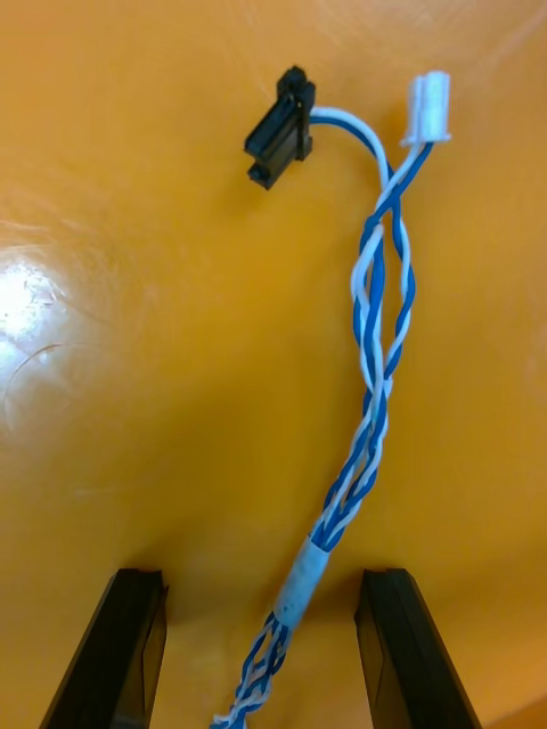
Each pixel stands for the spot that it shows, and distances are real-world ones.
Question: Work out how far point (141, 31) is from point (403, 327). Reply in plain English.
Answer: About 60mm, straight-line.

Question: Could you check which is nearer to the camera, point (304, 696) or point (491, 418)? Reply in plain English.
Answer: The closer one is point (491, 418).

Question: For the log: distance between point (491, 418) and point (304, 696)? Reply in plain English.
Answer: 88mm or so.

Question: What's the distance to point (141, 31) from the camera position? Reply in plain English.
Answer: About 63mm from the camera.

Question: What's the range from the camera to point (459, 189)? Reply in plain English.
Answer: Its depth is about 71mm.

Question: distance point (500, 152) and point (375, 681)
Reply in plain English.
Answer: roughly 98mm

